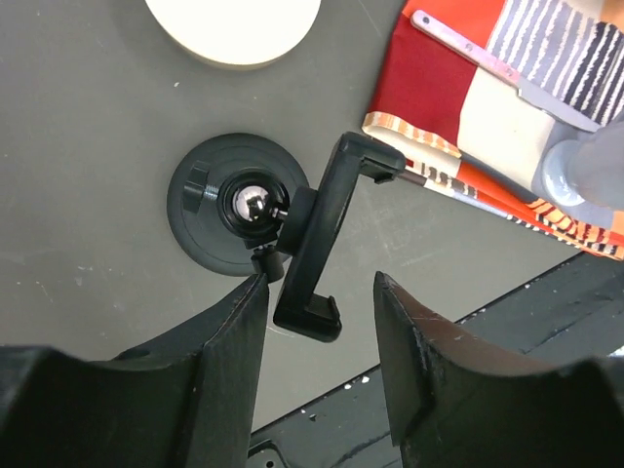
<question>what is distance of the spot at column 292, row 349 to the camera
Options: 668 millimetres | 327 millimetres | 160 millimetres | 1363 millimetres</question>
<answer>327 millimetres</answer>
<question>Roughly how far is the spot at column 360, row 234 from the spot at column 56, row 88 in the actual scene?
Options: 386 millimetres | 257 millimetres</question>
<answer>257 millimetres</answer>
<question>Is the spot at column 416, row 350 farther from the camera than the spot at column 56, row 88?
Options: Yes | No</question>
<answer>No</answer>
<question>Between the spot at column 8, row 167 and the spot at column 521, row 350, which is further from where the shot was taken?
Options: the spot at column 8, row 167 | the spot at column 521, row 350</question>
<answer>the spot at column 521, row 350</answer>
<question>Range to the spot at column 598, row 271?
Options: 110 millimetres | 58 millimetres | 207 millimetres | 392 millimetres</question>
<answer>392 millimetres</answer>
